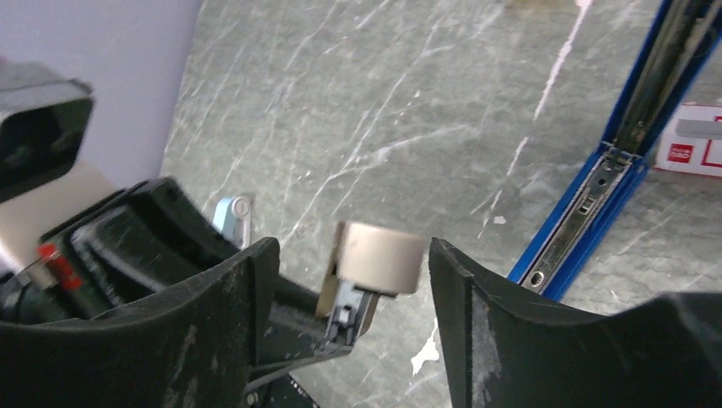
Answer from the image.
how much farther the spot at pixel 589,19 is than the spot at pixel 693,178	3 cm
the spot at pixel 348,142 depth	36 cm
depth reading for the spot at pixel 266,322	13 cm
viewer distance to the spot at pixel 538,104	26 cm
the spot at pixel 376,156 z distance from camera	34 cm
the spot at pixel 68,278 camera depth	14 cm
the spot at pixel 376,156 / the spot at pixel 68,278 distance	25 cm
